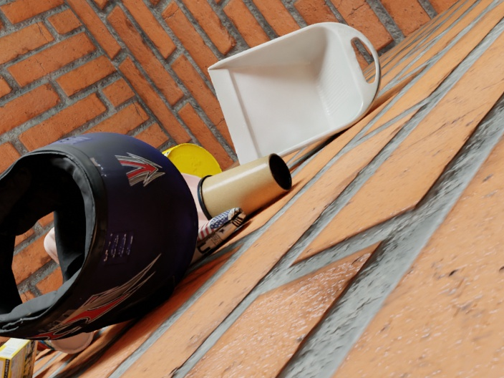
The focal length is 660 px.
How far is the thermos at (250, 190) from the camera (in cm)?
100.7
